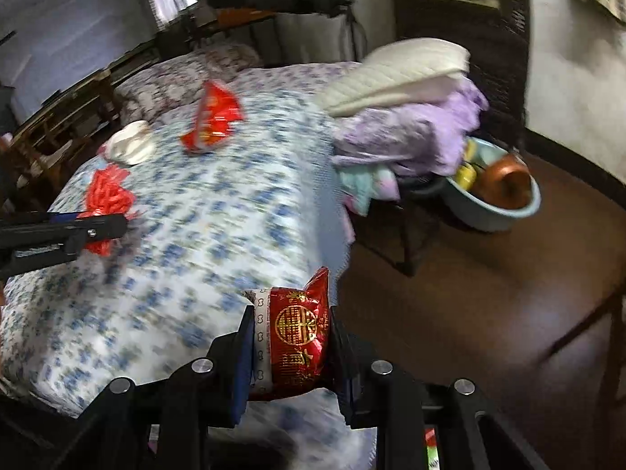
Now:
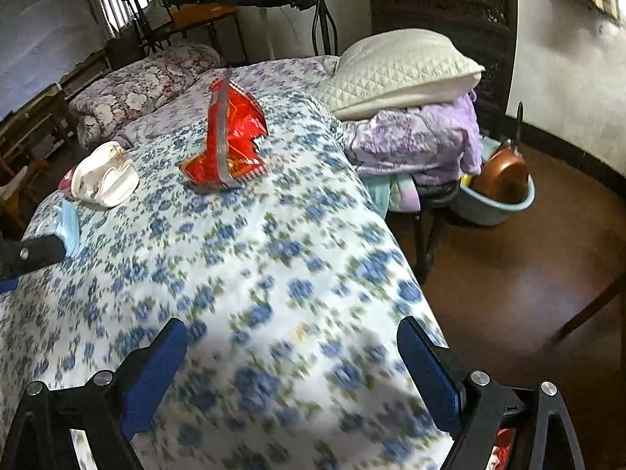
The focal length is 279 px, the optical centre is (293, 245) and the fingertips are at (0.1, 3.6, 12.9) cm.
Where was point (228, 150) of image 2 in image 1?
[205, 125]
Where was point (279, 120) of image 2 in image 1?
[258, 110]
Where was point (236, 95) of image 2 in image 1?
[218, 91]
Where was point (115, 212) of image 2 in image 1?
[135, 168]
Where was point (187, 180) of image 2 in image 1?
[185, 149]
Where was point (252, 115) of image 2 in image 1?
[233, 105]
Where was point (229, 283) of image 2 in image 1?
[183, 203]
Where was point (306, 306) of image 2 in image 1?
[216, 213]
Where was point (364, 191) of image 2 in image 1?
[289, 156]
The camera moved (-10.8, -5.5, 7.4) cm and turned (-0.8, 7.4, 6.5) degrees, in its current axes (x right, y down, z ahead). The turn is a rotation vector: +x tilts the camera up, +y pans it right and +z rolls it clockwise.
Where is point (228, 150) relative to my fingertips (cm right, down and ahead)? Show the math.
Same point in image 1: (205, 125)
Lens distortion: too large to triangulate
Estimated depth: about 20.7 cm
Right of the camera: about -5.1 cm
Down from the camera: about -7.5 cm
Offset = (right, down, depth) - fingertips = (-5.1, -7.5, 20.7) - (0.1, 3.6, 12.9) = (-5.2, -11.1, 7.8) cm
Between the fingers? no
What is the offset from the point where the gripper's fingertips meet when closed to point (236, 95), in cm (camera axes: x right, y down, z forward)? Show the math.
Same point in image 1: (218, 91)
Lens distortion: too large to triangulate
Estimated depth: about 22.5 cm
Right of the camera: about -5.2 cm
Down from the camera: about -13.7 cm
Offset = (right, down, depth) - fingertips = (-5.2, -13.7, 22.5) - (0.1, 3.6, 12.9) = (-5.3, -17.3, 9.6) cm
Between the fingers? no
